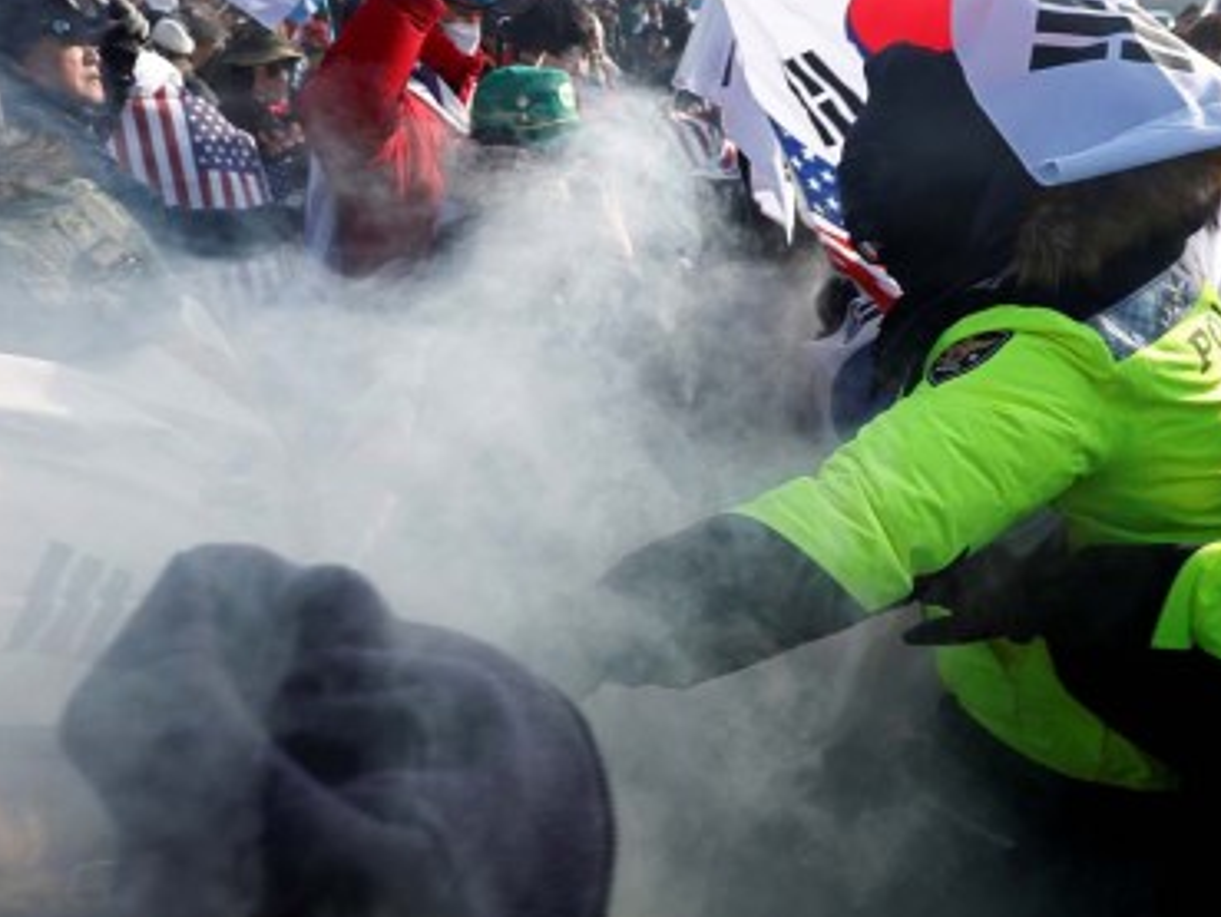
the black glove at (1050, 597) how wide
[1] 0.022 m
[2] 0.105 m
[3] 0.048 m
2
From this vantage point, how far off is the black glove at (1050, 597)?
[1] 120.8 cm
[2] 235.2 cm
1
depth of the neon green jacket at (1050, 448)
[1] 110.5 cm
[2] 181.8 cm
1
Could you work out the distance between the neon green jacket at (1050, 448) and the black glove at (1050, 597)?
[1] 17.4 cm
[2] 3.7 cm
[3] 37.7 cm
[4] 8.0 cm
1
